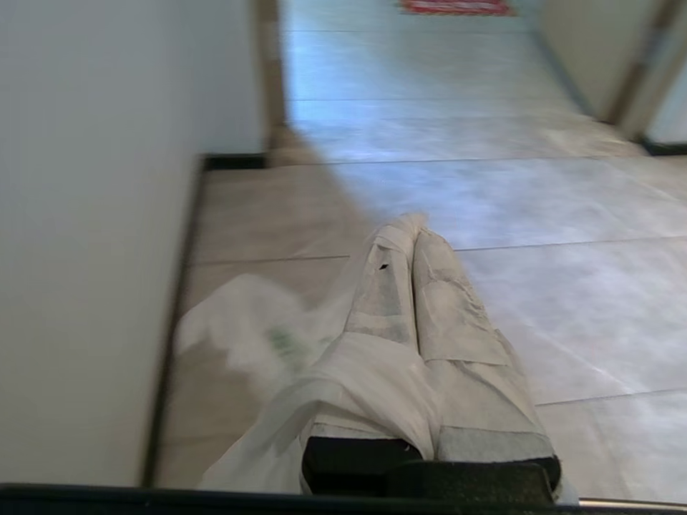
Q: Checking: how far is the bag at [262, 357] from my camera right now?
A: Approximately 0.90 m.
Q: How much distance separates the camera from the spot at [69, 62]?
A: Roughly 0.57 m from the viewpoint.
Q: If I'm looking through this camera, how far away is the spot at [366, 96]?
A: Approximately 1.63 m.
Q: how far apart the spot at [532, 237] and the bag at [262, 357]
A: 0.72 m
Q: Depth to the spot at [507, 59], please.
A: Depth: 1.89 m.
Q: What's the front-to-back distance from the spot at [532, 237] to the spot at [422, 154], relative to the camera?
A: Estimated 0.24 m.
